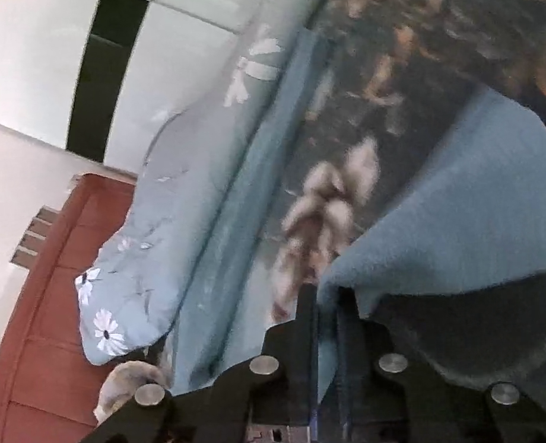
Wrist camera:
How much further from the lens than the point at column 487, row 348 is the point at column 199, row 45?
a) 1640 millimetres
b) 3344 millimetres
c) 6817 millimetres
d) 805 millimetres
a
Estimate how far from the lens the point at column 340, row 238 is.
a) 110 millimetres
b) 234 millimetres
b
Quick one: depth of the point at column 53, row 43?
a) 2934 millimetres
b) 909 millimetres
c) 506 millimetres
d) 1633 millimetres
d
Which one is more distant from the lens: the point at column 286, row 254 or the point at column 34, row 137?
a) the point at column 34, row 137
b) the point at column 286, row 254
a
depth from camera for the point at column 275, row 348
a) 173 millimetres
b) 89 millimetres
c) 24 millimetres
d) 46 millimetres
b
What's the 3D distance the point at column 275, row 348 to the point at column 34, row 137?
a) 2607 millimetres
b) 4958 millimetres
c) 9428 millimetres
a
